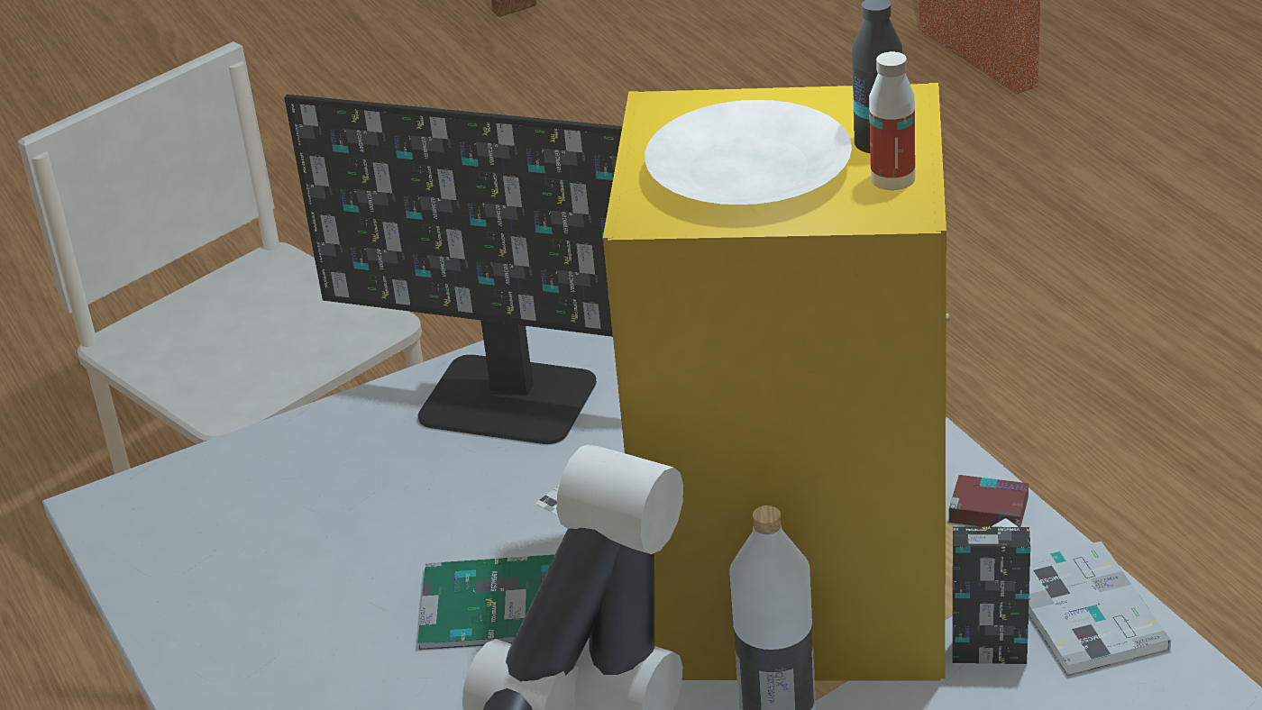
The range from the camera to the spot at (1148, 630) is 2.66 m.
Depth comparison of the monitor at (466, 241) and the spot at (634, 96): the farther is the monitor at (466, 241).
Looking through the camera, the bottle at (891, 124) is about 2.32 m away.
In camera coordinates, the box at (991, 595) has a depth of 2.60 m.
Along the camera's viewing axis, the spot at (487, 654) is 2.47 m out.
